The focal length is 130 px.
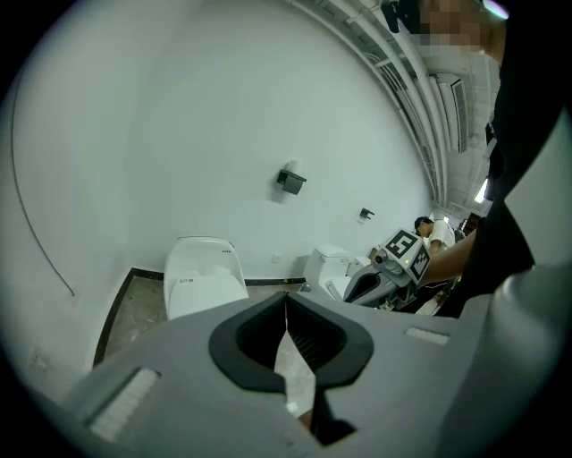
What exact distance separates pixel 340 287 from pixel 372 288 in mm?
901

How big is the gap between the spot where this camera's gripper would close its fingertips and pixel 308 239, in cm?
125.5

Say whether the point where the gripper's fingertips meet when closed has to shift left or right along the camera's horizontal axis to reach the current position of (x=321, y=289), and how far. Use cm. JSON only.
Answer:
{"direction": "right", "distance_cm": 29.7}

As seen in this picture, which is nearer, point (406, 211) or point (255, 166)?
point (255, 166)

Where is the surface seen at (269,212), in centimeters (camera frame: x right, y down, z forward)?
(-12.5, -11.9, 106.1)

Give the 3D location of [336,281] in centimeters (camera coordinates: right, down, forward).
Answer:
(44.0, 46.4, 106.9)

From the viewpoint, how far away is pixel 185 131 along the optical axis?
1.976 ft

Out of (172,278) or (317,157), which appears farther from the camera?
(317,157)

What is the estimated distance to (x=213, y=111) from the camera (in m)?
0.62

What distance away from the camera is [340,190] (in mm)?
1255

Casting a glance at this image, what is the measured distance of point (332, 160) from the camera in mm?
1080

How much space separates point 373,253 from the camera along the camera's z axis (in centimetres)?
201.5

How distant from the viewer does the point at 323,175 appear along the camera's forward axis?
1109 mm

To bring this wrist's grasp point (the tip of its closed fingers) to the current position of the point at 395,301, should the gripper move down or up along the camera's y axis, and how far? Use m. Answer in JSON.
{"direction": "down", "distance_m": 0.100}

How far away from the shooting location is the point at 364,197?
56.18 inches

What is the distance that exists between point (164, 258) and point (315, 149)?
149.6 cm

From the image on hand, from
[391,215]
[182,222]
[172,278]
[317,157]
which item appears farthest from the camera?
[391,215]

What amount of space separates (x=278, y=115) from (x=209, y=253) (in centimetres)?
100.2

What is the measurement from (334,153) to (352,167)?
0.28 metres

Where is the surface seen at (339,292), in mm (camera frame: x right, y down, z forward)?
(422, 507, 954)

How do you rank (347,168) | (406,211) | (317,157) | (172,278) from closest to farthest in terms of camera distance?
(172,278) < (317,157) < (347,168) < (406,211)

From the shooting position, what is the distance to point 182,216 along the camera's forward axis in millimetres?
807

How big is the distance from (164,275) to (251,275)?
821 millimetres

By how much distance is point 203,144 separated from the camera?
687 millimetres

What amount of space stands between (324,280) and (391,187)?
1.62 m

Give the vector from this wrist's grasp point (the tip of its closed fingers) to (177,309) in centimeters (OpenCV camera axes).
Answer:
(-46.6, 29.8, 31.7)

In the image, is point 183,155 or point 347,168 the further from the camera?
point 347,168
